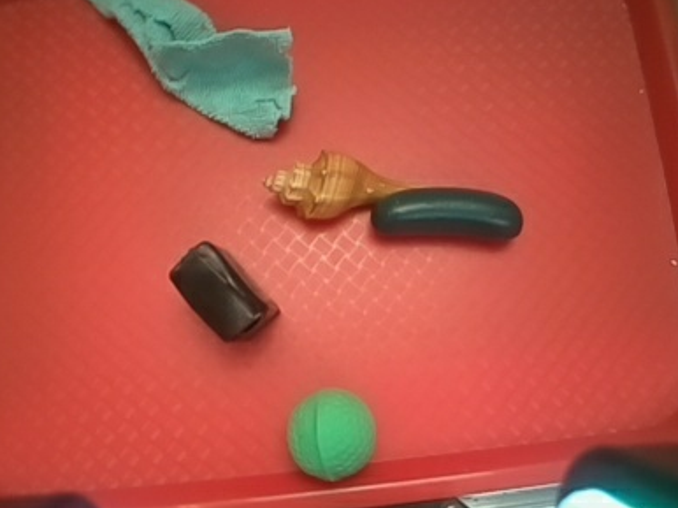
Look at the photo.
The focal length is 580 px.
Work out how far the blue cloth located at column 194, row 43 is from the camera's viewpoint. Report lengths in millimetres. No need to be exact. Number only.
273
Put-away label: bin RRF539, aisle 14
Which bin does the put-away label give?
Bin RRF539
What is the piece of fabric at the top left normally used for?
It is normally used for wiping and cleaning surfaces.
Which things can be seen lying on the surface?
A cloth, a seashell, a dark oblong object, a black block-like object and a ball.
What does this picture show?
A red textured tray seen from above holds a teal cloth, a spiral seashell, a dark rounded oblong object, a black block-shaped item and a green ball.
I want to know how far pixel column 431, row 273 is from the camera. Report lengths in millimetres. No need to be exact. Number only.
294
